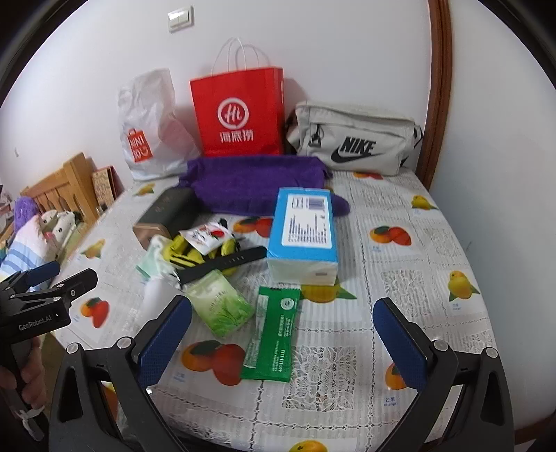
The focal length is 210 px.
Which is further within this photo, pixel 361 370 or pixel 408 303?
pixel 408 303

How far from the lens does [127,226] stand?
405 mm

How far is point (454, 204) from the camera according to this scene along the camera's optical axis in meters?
0.490

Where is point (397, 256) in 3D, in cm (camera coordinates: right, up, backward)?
(19.0, -3.3, -31.9)

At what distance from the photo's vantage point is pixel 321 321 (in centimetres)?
24.8

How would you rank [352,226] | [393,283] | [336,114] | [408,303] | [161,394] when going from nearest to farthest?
[161,394]
[408,303]
[393,283]
[352,226]
[336,114]

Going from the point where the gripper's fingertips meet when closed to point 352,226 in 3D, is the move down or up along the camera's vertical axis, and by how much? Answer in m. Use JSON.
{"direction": "up", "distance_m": 0.055}

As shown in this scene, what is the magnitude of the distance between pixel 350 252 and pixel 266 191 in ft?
0.767

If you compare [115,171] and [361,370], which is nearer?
[361,370]

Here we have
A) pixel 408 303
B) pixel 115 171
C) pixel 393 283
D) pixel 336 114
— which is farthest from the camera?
pixel 115 171

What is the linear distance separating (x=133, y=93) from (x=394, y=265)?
70.1 cm

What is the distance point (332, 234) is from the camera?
28.1cm

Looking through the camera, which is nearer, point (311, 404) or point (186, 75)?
point (311, 404)

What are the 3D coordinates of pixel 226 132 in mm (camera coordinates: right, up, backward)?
(-153, 282, -516)

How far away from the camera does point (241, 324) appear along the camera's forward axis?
23.4 cm

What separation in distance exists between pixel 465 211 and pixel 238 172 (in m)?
0.648

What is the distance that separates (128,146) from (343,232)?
637 millimetres

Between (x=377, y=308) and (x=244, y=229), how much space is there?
1.009 feet

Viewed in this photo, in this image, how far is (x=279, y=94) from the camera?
47.7cm

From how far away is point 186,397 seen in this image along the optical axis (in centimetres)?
17.4

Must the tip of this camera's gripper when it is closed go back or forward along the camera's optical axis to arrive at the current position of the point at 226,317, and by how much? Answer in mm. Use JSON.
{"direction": "forward", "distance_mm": 102}

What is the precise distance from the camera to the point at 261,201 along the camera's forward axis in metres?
0.389

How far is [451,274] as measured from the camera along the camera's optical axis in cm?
27.9

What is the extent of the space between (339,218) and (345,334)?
0.225 meters

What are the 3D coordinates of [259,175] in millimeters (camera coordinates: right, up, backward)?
(-60, 155, -524)

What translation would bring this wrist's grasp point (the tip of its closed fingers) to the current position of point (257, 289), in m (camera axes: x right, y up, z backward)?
(-0.036, -0.036, -0.159)

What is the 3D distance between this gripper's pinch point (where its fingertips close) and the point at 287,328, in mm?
133
